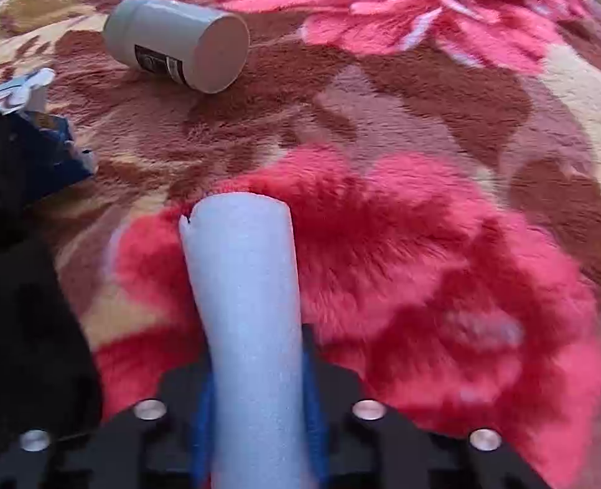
Between the spot at [340, 226] and the spot at [168, 418], what's closest to the camera?
Options: the spot at [340, 226] | the spot at [168, 418]
the spot at [168, 418]
Which one is deeper in the image, the spot at [303, 302] or the spot at [132, 90]?
Options: the spot at [132, 90] | the spot at [303, 302]
the spot at [132, 90]
Next, the distance between the spot at [254, 456] and the spot at [132, 90].
Options: 44.6 centimetres | 201.9 centimetres | 21.0 centimetres | 94.9 centimetres
21.0 centimetres
Where along the depth axis is the spot at [473, 258], counting from the camera?
Options: 4.5 centimetres | 14.2 centimetres | 8.0 centimetres | 25.3 centimetres
14.2 centimetres
Find out if the spot at [283, 478] is farther than 3.3 centimetres from the camera
Options: No | Yes
Yes
What's the depth of the spot at [254, 456] in this frame?
Options: 14.4 centimetres | 8.2 centimetres
8.2 centimetres
